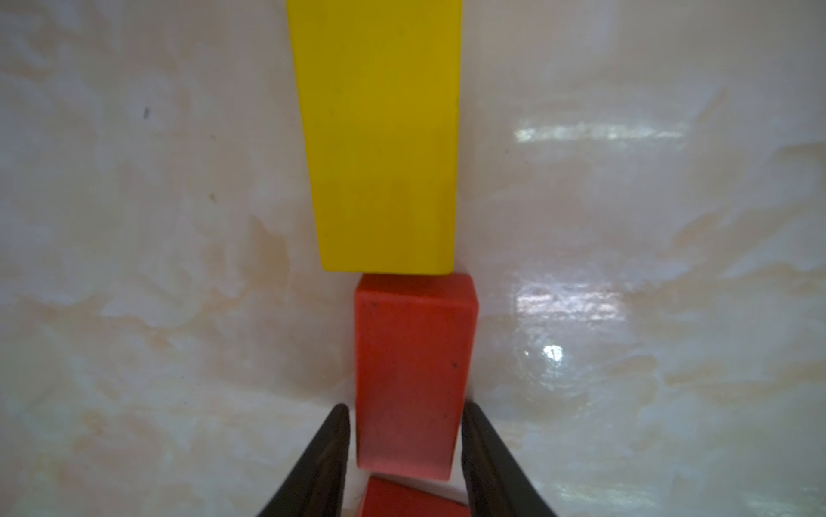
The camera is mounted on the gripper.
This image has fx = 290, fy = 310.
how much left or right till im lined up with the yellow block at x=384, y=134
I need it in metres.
0.005m left.
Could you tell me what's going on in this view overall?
Brightly coloured blocks sit over a glossy, pale surface with a marbled look. Two dark gripper fingers reach in from the bottom, and light reflects off the surface on the right.
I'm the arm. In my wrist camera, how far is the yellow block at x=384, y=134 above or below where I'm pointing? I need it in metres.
0.082m up.
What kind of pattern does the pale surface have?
Marble-like tan blotches
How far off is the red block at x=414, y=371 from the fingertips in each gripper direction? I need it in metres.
0.001m right / 0.026m up / 0.006m back.
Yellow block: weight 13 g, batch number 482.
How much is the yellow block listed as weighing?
The yellow block is listed at 13 g.
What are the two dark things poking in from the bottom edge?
Gripper fingers
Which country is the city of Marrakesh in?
Morocco
